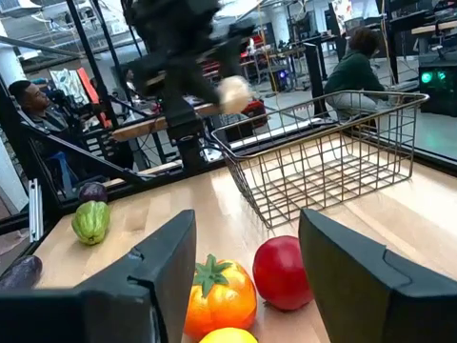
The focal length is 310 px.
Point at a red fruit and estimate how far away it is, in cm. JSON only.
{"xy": [278, 271], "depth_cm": 29.0}
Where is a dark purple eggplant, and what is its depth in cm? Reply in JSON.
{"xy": [20, 277], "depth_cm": 46.6}
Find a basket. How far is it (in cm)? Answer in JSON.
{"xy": [330, 160], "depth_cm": 61.5}
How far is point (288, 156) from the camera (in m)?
0.70
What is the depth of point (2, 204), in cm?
313.9
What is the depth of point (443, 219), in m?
0.36
